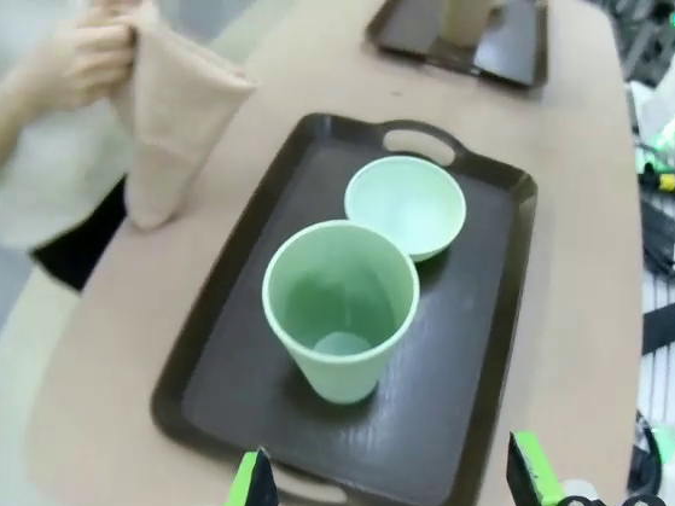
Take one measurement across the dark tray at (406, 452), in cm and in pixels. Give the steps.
True size ≈ 28.6 cm
Edges: (223, 250), (506, 365)
Size in the image = √((506 - 223)² + (365 - 250)²) = 305 px
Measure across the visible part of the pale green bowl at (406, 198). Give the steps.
True size ≈ 11.3 cm
Edges: (360, 170), (457, 233)
Size in the image = √((457 - 360)² + (233 - 170)²) = 116 px
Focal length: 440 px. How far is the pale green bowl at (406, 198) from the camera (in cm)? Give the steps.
Distance = focal length × true size / size in the image = 440 × 11.3 / 116 = 42.9 cm
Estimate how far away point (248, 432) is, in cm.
36.0
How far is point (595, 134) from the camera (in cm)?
54.7
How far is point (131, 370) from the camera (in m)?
0.379
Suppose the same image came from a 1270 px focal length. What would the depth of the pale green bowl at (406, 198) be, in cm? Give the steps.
Distance = focal length × true size / size in the image = 1270 × 11.3 / 116 = 123.7 cm
